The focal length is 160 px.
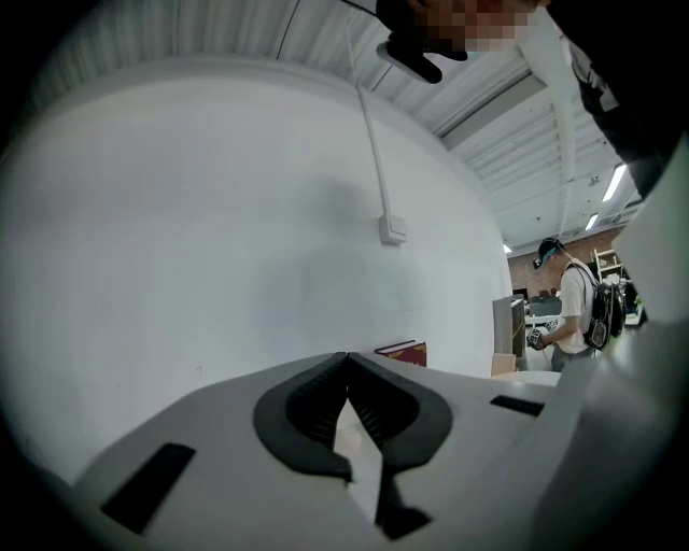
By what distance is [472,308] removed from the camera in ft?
2.40

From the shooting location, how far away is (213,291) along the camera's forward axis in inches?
10.63

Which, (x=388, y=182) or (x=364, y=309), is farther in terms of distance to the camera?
(x=388, y=182)

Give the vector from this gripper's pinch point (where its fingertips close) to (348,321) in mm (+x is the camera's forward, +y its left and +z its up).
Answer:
(288, -2, -64)

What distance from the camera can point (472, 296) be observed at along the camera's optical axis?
745 millimetres

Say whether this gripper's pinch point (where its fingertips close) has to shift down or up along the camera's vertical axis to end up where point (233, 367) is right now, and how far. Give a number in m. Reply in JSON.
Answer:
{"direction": "down", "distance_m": 0.131}

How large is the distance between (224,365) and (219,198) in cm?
35.8

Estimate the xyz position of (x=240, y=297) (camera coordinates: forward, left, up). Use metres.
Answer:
(0.294, 0.209, -0.046)

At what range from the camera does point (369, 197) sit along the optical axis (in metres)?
0.50

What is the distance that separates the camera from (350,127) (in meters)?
0.53

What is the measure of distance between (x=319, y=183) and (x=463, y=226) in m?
0.88

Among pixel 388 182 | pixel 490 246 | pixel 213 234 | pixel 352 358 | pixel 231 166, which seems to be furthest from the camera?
pixel 490 246

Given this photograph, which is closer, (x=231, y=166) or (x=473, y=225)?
(x=231, y=166)

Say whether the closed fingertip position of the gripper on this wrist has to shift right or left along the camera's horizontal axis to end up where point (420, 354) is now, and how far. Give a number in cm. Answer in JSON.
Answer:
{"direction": "right", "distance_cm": 20.9}

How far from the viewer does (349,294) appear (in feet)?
1.35

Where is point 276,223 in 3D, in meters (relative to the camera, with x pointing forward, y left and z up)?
(0.351, 0.157, 0.119)

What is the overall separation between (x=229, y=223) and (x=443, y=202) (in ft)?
3.07

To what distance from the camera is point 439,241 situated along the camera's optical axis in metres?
0.66

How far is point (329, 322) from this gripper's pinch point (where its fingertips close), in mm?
275

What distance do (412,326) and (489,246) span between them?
1.15 metres

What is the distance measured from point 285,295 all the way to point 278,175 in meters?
0.31

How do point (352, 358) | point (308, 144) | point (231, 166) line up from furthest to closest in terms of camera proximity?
point (308, 144), point (231, 166), point (352, 358)

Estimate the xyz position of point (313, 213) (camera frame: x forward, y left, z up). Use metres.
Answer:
(0.400, 0.078, 0.158)

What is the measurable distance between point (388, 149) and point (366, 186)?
1.053 ft

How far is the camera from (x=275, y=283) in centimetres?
33.1

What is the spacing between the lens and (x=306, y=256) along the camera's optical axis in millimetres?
374

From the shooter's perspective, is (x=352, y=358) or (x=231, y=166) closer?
(x=352, y=358)
